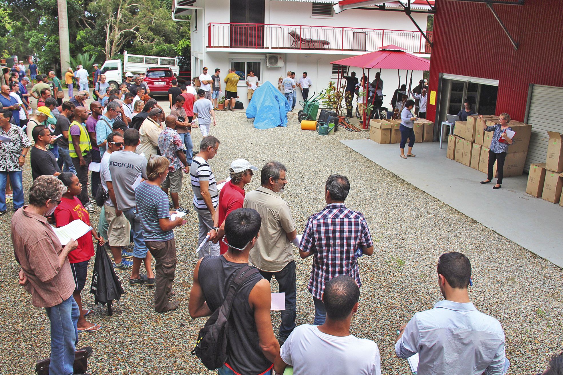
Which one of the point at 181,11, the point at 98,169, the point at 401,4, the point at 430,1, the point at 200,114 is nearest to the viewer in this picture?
the point at 98,169

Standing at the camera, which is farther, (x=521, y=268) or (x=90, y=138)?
(x=90, y=138)

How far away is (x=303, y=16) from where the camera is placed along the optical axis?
2172cm

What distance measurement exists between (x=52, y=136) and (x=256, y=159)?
5047mm

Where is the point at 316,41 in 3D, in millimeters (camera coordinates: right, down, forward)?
(1671, -6999, 21125)

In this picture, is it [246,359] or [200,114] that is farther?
[200,114]

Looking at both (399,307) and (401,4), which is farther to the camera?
(401,4)

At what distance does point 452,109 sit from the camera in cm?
1392

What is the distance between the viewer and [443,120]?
13766mm

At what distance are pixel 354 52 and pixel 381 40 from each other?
172 centimetres

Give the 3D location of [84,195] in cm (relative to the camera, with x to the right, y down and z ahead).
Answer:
(-318, 12, 711)

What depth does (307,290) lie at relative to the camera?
4.98 m

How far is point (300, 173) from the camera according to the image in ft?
33.5

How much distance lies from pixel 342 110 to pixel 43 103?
37.4 feet

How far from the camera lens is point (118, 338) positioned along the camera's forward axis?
420 cm

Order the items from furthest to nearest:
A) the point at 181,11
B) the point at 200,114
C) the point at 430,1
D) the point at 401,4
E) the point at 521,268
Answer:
the point at 181,11, the point at 430,1, the point at 401,4, the point at 200,114, the point at 521,268

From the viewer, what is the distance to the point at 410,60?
1373cm

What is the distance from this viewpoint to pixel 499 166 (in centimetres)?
901

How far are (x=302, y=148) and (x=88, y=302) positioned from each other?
8686mm

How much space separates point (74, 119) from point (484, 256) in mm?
6897

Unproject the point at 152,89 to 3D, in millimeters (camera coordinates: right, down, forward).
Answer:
(-6392, -4886, 21906)

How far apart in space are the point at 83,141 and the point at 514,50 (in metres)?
9.63

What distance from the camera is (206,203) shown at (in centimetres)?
507
